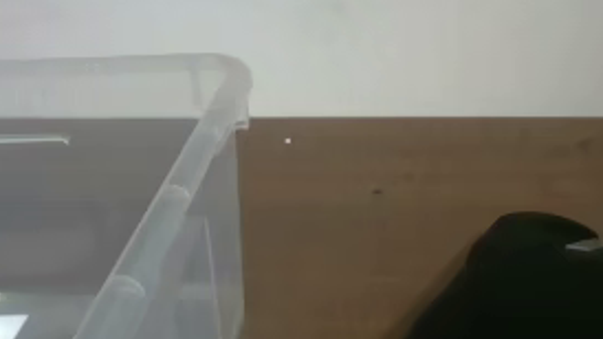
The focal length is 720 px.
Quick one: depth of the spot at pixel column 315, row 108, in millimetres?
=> 643mm
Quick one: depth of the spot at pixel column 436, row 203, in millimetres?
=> 494mm
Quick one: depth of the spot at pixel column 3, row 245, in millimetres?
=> 418mm
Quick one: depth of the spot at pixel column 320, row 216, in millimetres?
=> 492mm
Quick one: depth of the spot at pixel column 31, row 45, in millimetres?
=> 658mm
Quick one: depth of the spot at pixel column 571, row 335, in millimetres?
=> 279mm
